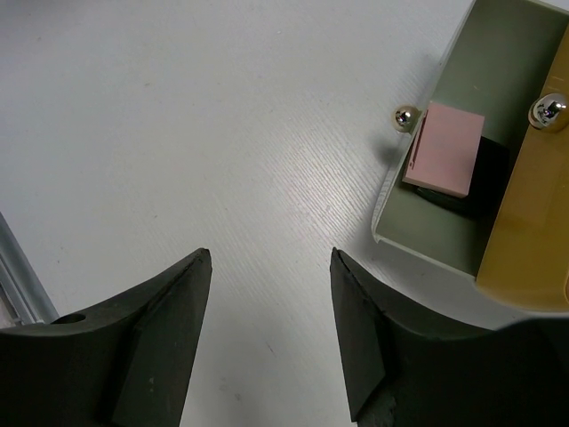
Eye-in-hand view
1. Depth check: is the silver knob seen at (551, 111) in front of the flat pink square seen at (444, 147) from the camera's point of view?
yes
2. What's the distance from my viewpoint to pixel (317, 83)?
approx. 0.359 metres
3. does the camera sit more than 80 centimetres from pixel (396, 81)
no
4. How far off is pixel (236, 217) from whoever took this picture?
approx. 0.345 metres
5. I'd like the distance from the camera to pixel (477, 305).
approx. 0.317 metres
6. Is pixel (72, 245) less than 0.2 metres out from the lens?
no
